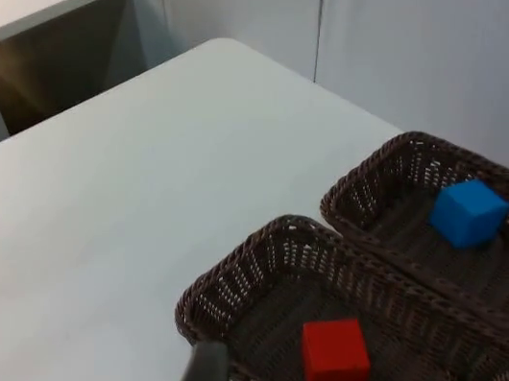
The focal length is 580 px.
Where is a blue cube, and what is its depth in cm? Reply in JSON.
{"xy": [470, 213], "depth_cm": 60.7}
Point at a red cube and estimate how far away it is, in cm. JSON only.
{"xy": [335, 357], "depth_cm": 51.2}
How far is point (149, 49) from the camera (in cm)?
129.9
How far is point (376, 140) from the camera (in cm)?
80.9
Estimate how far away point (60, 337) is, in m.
0.625
